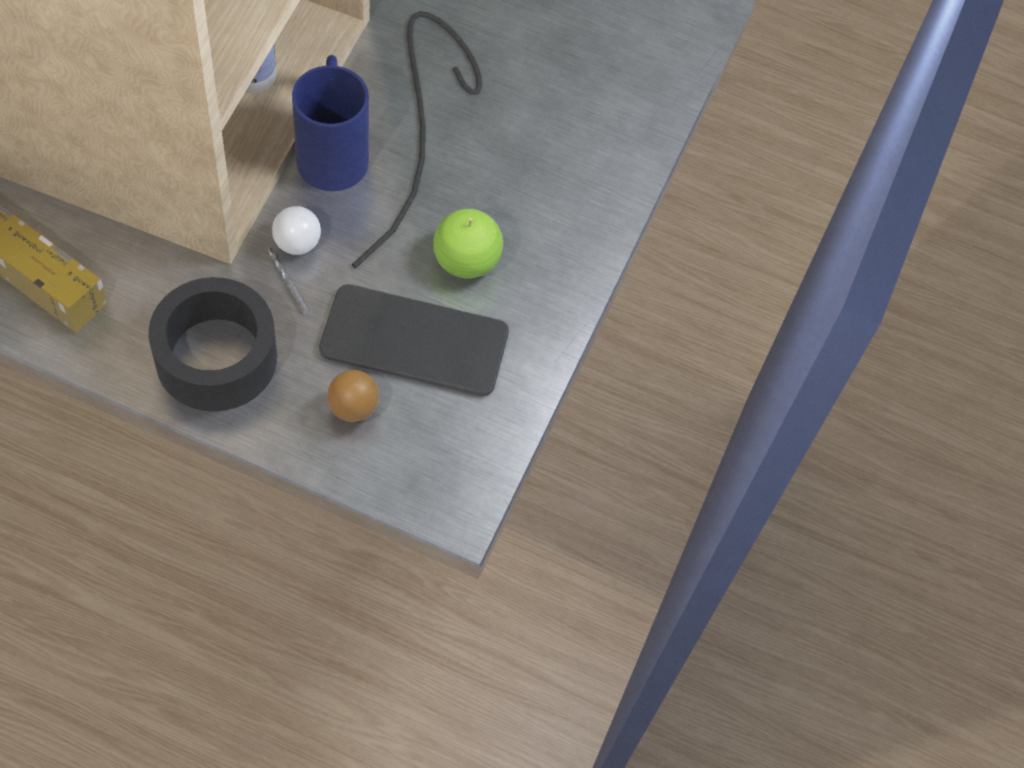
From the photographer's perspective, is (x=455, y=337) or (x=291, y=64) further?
(x=291, y=64)

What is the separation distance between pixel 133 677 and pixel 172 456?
31.2cm

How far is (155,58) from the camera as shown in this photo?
1180 millimetres

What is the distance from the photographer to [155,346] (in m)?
1.311

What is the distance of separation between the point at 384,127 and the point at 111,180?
26.9 centimetres

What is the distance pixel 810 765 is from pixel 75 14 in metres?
1.350

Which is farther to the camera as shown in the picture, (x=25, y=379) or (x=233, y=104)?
(x=25, y=379)

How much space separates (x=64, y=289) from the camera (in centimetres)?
133.4

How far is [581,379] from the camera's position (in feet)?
7.423

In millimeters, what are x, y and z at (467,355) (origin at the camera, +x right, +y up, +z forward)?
(-39, 25, 1376)

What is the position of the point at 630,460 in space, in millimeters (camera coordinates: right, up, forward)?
(166, -107, 2209)

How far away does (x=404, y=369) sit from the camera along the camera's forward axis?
136.5 centimetres

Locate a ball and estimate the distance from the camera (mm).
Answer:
[296, 230], 1385 mm

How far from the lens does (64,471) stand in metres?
2.133

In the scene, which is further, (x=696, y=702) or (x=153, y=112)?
(x=696, y=702)

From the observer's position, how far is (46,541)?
2.085 meters

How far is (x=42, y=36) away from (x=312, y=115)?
296 millimetres

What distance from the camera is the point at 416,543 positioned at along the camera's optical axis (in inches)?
51.60
